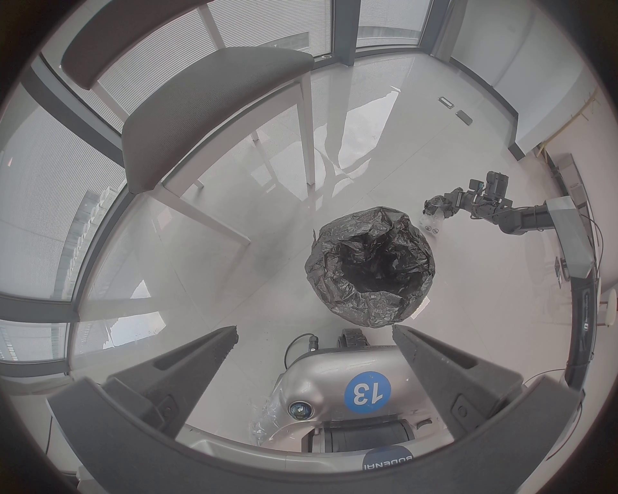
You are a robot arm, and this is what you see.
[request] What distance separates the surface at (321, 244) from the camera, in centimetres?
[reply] Roughly 32.1 cm.
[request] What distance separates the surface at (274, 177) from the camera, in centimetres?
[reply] Roughly 63.2 cm.
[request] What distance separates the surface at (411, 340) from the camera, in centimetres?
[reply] Roughly 7.5 cm.
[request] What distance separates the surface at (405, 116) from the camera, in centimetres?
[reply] Roughly 68.0 cm.
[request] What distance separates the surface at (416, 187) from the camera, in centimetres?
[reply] Roughly 60.2 cm.
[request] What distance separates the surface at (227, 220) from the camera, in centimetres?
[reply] Roughly 61.0 cm.
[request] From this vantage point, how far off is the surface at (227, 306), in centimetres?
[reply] Roughly 55.2 cm.
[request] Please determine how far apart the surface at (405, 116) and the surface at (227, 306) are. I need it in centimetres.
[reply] Roughly 124.9 cm.
